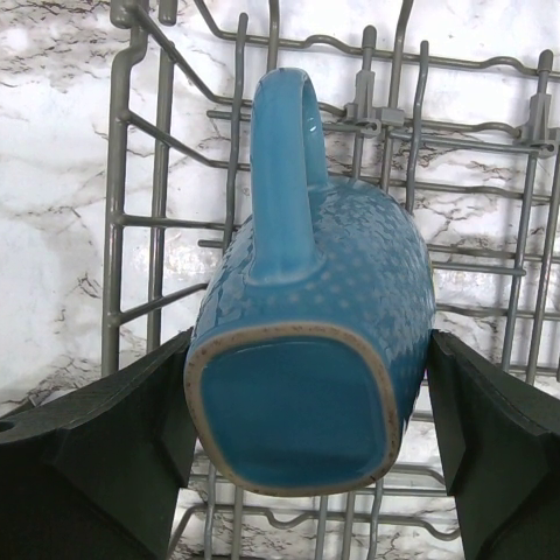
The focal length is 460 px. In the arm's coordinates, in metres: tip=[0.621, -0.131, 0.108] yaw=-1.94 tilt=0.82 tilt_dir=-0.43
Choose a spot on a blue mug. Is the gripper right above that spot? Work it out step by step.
Blue mug: at (309, 344)
Going straight down, the gripper lands at: (318, 343)
Gap right in the picture ~ -0.003 m
Gap up in the picture ~ 0.010 m
Picture right, in the arm's axes = (cos(yaw), sin(yaw)) = (cos(-1.94), sin(-1.94)) = (-0.361, -0.933)
Picture up, in the arm's axes = (-sin(yaw), cos(yaw)) = (0.933, -0.361)
Move = gap right * picture right + gap up * picture up = -0.003 * (-0.361, -0.933) + 0.010 * (0.933, -0.361) = (0.010, -0.001) m
New position = tip + move = (0.621, -0.131) + (0.010, -0.001) = (0.631, -0.132) m
Length of the move = sqrt(0.010**2 + (-0.001)**2) = 0.010 m
Lined up (within 0.02 m)? 0.010 < 0.02, so yes
